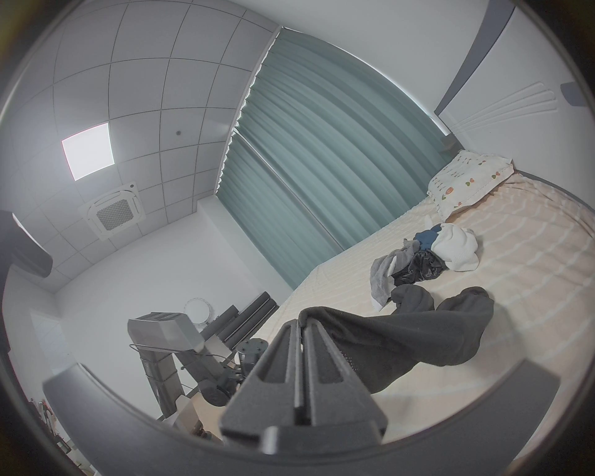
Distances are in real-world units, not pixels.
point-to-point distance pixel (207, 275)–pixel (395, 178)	3.42 m
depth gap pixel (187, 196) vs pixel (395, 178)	1.37 m
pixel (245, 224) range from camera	3.23 m
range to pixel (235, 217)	3.33 m
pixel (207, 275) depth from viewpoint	2.90 m
